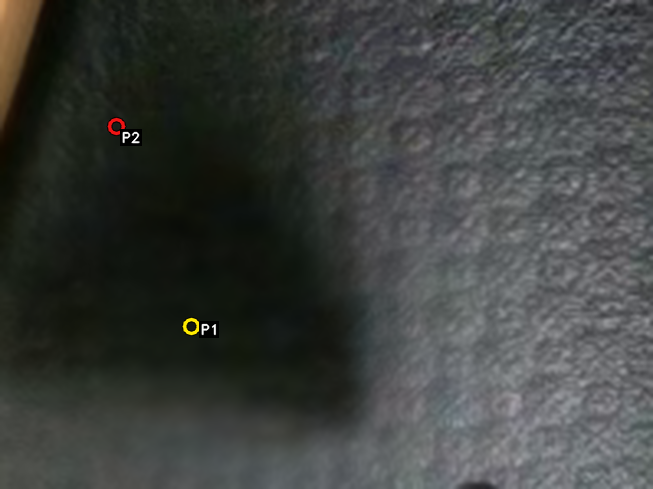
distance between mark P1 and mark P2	2.3 centimetres
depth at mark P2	10.6 centimetres
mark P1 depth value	11.3 centimetres
